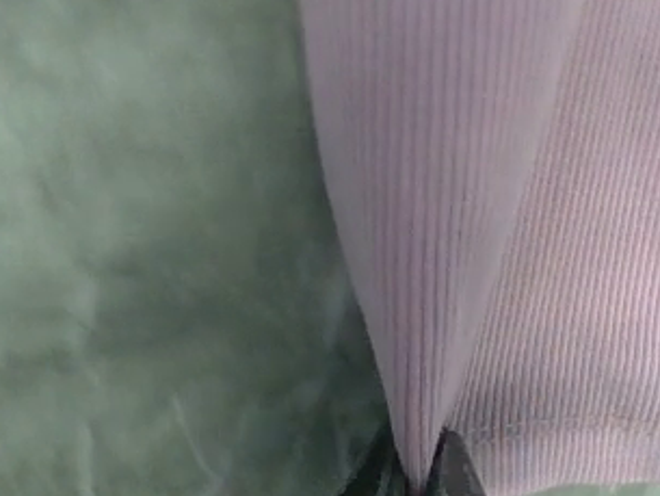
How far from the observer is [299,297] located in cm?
13.0

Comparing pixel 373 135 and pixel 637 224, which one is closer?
pixel 373 135

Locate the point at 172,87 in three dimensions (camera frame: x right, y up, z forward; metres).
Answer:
(-0.019, 0.019, 0.111)

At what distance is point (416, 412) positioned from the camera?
0.131 meters

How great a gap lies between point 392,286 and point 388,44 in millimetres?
34

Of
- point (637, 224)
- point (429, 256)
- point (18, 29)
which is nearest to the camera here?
point (18, 29)

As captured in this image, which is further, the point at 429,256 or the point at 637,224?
the point at 637,224

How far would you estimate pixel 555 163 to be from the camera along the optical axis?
0.136 m

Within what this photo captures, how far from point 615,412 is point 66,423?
9.7 cm

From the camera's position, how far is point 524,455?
15.5 cm

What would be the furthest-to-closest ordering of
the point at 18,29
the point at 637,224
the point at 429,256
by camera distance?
the point at 637,224
the point at 429,256
the point at 18,29

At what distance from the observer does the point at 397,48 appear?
114 millimetres

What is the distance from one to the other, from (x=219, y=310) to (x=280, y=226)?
0.015 m

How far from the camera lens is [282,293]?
0.129 meters

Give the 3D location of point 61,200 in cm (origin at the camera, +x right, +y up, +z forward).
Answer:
(-3.3, 0.6, 11.3)

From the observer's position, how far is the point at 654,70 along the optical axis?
134 millimetres

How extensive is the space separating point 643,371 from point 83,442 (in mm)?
99

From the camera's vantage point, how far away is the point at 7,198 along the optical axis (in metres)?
0.110

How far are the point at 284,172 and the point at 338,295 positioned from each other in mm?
22

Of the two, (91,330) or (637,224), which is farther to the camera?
(637,224)

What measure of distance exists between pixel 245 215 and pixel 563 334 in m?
0.063

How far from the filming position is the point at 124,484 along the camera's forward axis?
0.439 feet

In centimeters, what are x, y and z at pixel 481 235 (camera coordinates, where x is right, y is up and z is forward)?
(2.3, 0.2, 12.6)
